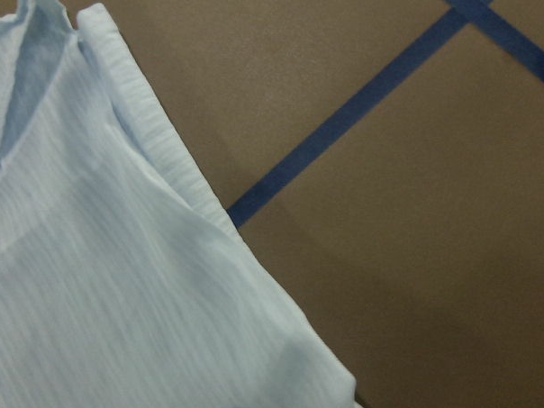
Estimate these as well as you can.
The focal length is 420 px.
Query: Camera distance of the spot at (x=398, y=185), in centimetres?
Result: Roughly 17.2 centimetres from the viewpoint.
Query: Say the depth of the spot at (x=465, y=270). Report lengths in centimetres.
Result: I'd say 16.0 centimetres.
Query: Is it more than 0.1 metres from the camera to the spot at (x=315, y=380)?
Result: yep
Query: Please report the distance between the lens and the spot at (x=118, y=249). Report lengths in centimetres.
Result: It's about 18.7 centimetres away.
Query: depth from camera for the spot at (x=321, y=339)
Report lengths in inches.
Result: Its depth is about 6.6 inches.
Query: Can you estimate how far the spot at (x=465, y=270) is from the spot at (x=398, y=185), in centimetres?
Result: 4.2 centimetres
